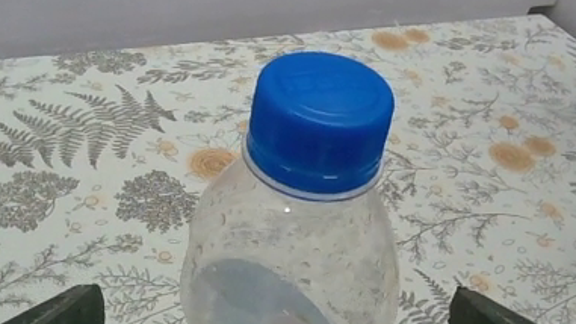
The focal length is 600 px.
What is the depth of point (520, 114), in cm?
57.6
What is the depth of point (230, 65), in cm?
56.2
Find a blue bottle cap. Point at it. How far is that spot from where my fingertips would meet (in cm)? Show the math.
Where the fingertips would meet: at (277, 303), depth ≈ 14.9 cm
Blue bottle cap: at (322, 108), depth ≈ 11.9 cm
Forward = object depth − fingertip depth = 11.9 − 14.9 = -3.0 cm
Right of the fingertips ≈ 0.9 cm
Down from the fingertips ≈ -4.3 cm
Distance = √(forward² + right² + down²) = √((-3.0)² + 0.9² + (-4.3)²) = 5.3 cm
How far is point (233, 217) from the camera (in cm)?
14.4
